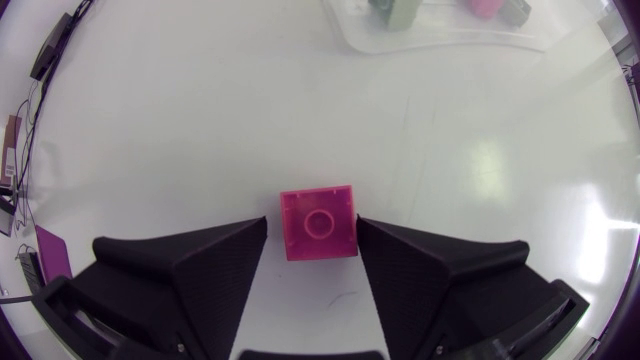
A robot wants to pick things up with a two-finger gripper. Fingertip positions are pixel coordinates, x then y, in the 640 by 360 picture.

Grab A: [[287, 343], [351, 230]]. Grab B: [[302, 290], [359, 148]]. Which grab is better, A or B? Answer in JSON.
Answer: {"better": "B", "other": "finger_hits_object"}

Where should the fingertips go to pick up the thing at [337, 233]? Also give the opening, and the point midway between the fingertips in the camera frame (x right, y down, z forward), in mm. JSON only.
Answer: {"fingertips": [[270, 225], [375, 214]], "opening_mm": 54, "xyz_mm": [6, 29, 111]}

